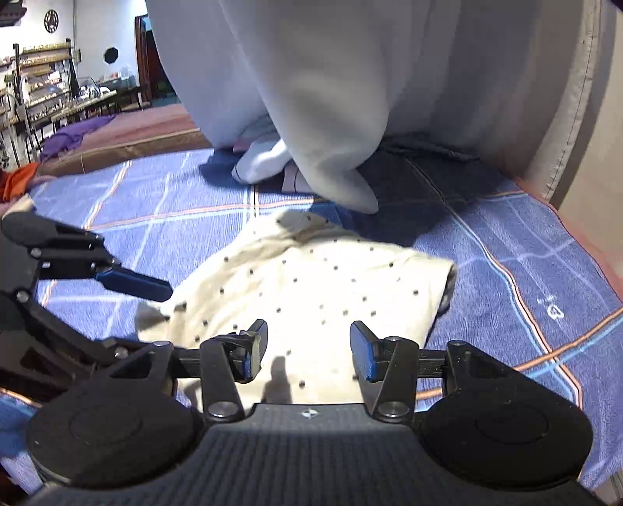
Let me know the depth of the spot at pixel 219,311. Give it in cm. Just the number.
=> 21.8
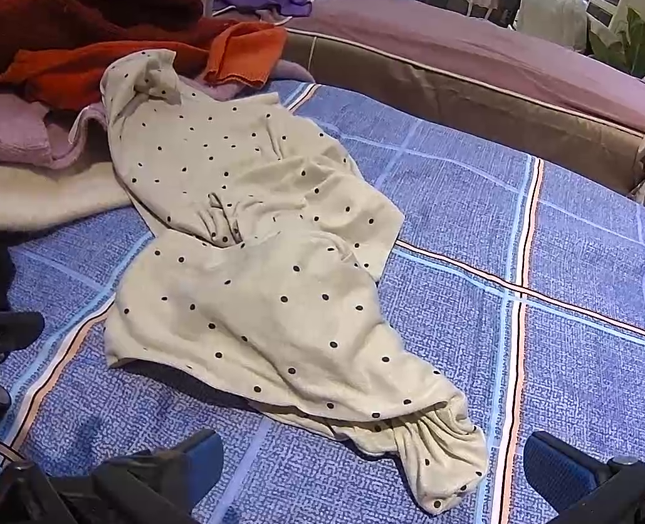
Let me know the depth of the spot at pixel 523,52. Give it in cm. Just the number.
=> 108.8
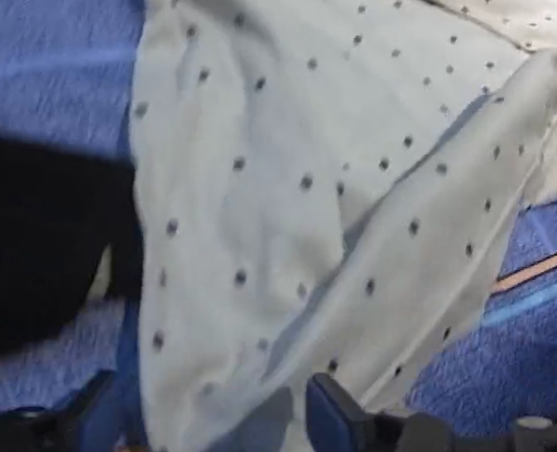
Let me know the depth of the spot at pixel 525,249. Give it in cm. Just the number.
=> 29.7
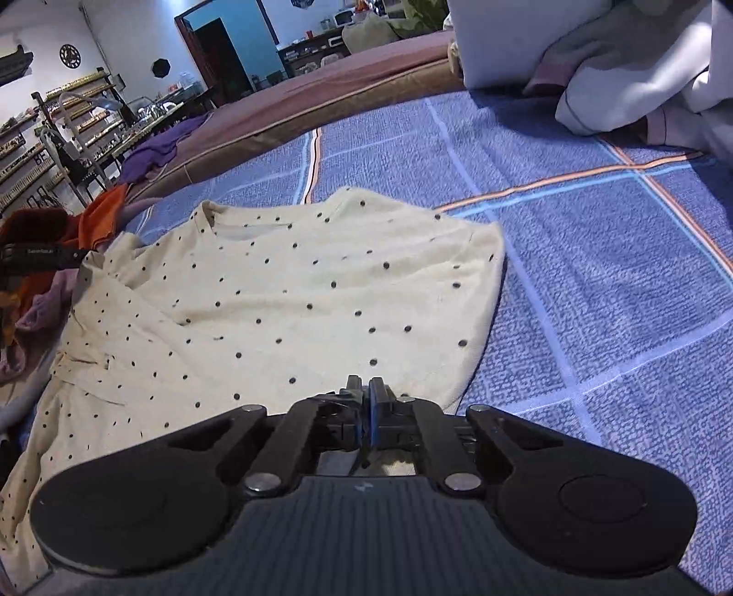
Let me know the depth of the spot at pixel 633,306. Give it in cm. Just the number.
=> 15.7
